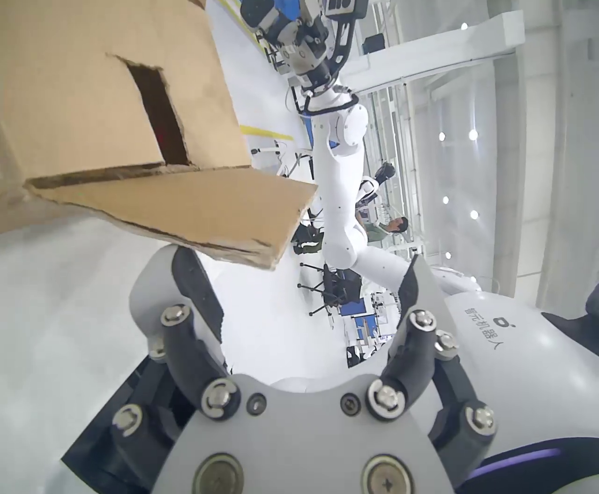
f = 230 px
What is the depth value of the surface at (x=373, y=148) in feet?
Roughly 21 ft from the viewpoint.

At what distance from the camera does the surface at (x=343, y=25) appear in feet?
It's about 1 ft away.

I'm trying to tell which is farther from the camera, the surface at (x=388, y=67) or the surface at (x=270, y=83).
Probably the surface at (x=388, y=67).

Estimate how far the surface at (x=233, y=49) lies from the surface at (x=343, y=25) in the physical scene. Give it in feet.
My estimate is 10 ft.

